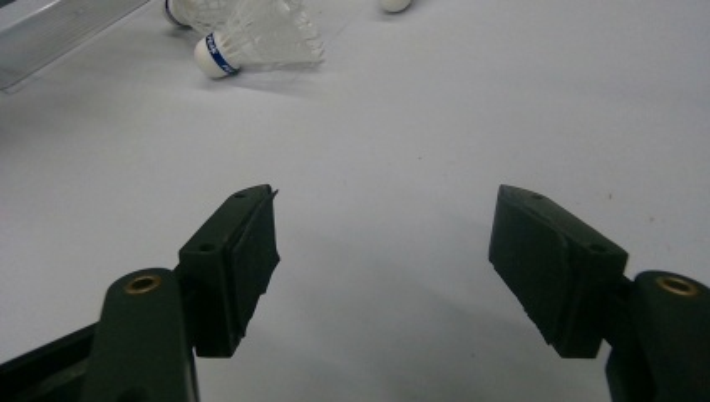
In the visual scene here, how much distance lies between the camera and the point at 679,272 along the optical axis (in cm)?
11.5

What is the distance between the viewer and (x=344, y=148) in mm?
179

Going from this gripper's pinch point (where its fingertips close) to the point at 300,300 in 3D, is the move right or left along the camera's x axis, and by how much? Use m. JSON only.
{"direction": "left", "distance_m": 0.028}

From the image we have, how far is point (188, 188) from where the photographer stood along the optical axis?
0.180 meters

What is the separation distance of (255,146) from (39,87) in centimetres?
23.0

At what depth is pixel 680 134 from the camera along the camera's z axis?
0.490 ft

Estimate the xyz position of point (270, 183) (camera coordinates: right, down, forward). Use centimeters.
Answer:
(-4.0, -0.8, 17.2)

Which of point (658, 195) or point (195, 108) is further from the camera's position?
point (195, 108)

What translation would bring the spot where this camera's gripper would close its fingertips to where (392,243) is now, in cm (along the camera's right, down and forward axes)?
(0.6, 1.0, 2.7)

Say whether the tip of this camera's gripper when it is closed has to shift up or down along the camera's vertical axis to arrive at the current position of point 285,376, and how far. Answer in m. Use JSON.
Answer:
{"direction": "down", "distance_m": 0.049}

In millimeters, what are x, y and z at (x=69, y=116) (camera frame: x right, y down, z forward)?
(-197, -58, 250)

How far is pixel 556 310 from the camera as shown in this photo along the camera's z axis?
0.074 m

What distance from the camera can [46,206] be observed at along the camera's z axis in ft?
0.628

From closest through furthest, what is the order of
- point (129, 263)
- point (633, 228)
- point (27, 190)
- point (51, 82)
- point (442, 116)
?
point (633, 228)
point (129, 263)
point (442, 116)
point (27, 190)
point (51, 82)

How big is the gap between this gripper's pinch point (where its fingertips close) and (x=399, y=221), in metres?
0.034

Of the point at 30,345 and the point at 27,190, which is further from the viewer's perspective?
the point at 27,190

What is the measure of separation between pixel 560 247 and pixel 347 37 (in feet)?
0.720

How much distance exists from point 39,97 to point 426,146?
30.0cm

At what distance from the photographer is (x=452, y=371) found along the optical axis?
0.352 ft

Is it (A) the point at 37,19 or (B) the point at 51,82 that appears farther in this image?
(A) the point at 37,19

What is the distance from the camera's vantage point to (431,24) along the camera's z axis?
9.54 inches

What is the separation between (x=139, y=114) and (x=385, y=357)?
218 mm

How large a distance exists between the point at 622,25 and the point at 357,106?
0.520 ft

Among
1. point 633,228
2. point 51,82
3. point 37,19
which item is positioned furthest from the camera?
point 37,19

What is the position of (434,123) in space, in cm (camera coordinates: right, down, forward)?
(3.9, -3.8, 17.8)

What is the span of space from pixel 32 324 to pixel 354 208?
13.7 centimetres

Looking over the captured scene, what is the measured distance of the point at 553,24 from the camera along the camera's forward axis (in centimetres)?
21.8
